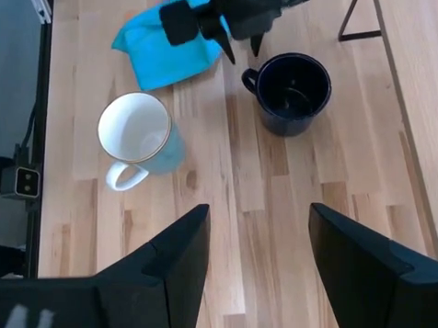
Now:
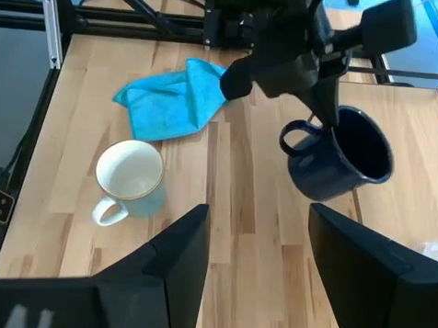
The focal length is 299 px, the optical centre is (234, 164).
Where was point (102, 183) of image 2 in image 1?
[108, 148]
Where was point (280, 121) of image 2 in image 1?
[307, 37]
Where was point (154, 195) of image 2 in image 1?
[167, 150]
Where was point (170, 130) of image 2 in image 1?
[178, 71]
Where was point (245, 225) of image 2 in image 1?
[276, 167]
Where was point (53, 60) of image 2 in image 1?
[41, 13]
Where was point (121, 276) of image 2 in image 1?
on the gripper
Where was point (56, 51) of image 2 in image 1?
[41, 3]
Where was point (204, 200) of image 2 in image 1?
[228, 145]
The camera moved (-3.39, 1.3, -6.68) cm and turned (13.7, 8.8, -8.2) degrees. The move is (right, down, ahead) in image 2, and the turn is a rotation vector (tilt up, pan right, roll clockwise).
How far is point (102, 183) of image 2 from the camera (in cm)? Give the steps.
Same point in image 1: (108, 148)
Lens distortion: small
Without the rotation = (108, 148) rotated by (-13.7, -8.8, 8.2) degrees = (47, 199)
Disparity in x = 47 - 102 = -55 px
Pixels from centre = 47 - 234 = -187 px
Depth = (focal length * move right - pixels from centre * move ahead) / disparity = (299 * (-3.39) - (-187) * (-6.68)) / (-55) = (-1013.61 - 1249.16) / (-55) = -2262.77 / (-55) = 41.1 cm
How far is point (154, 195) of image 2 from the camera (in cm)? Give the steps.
Same point in image 1: (167, 150)
Lens distortion: small
Without the rotation = (167, 150) rotated by (-13.7, -8.8, 8.2) degrees = (113, 210)
Disparity in x = 113 - 154 = -41 px
Pixels from centre = 113 - 234 = -121 px
Depth = (focal length * move right - pixels from centre * move ahead) / disparity = (299 * (-3.39) - (-121) * (-6.68)) / (-41) = (-1013.61 - 808.28) / (-41) = -1821.89 / (-41) = 44.4 cm
